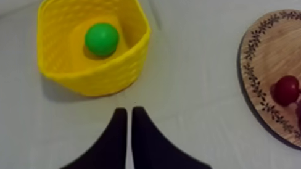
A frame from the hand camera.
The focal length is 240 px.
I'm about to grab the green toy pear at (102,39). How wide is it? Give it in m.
0.065 meters
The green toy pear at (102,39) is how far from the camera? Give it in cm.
44.9 centimeters
